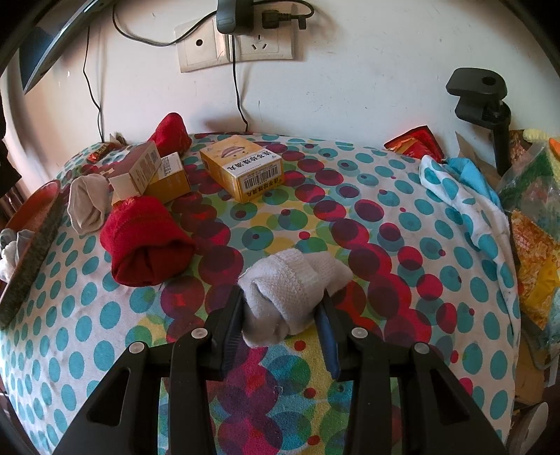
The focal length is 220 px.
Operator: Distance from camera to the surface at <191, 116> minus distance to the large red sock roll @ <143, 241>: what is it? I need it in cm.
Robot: The surface at <191, 116> sits 17.2 cm further back.
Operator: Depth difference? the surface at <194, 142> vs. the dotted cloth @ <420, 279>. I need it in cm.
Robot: Close to 16.1 cm.
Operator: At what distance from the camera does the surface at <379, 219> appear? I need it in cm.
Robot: 17.4 cm or so.
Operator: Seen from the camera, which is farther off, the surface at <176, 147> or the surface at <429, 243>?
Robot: Farther: the surface at <176, 147>
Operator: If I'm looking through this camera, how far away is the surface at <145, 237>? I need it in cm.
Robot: Looks like 12.0 cm.
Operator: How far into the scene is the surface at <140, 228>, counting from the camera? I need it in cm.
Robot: It's 12.2 cm away.
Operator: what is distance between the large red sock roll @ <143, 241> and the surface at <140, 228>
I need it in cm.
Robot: Around 1.2 cm.
